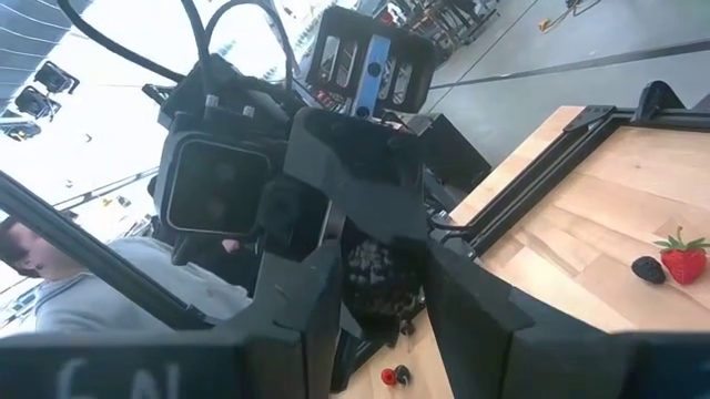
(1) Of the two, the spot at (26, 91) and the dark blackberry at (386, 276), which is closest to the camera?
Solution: dark blackberry at (386, 276)
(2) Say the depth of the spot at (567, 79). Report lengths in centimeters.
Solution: 261
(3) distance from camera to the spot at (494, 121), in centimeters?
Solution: 308
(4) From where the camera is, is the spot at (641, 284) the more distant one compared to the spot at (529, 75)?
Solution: No
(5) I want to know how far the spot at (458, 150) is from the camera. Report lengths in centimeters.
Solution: 241
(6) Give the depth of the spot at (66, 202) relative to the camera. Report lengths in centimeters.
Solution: 343
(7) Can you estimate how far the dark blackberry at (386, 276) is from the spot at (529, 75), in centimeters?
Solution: 361
